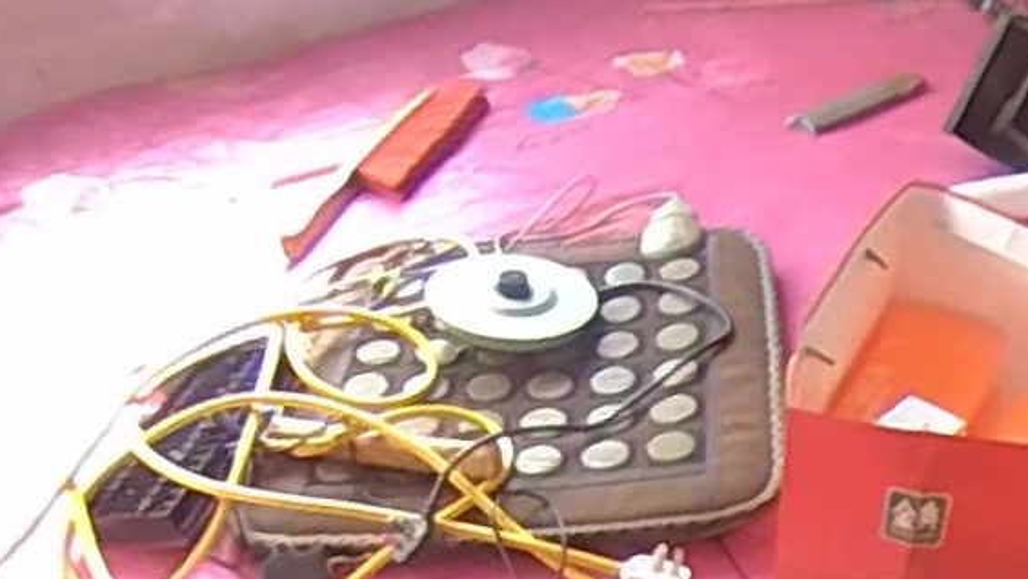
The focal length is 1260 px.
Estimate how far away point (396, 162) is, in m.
1.468
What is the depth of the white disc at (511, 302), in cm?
119.7
